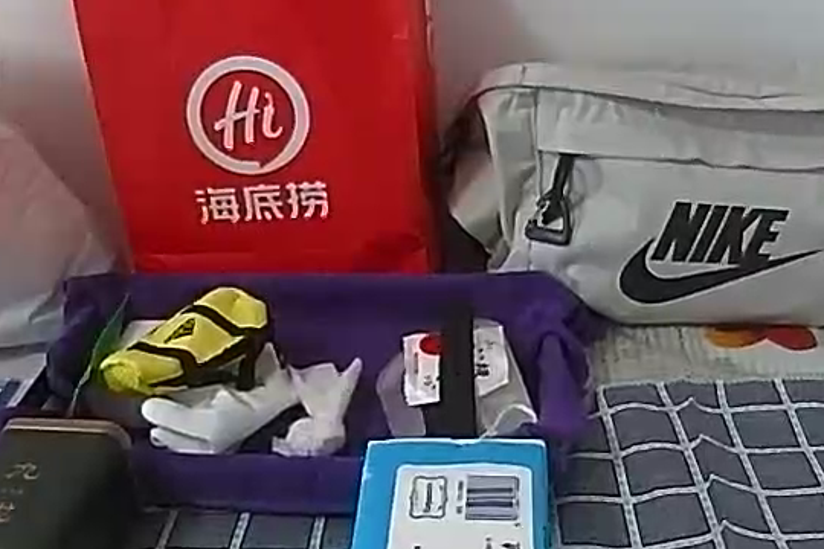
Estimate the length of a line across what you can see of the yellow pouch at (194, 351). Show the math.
True size ~ 10.8 cm
Opposite edges: (111, 392), (267, 316)
Size in the image = sqrt((267 - 111)**2 + (392 - 316)**2) = 174 px
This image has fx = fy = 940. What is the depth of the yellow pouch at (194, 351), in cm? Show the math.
Depth = focal length * true size / size in the image = 940 * 10.8 / 174 = 58.3 cm
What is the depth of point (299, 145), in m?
0.621
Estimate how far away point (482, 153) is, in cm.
67.5
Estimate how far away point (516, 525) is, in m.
0.415
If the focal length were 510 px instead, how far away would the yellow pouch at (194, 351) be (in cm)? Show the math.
Depth = focal length * true size / size in the image = 510 * 10.8 / 174 = 31.7 cm
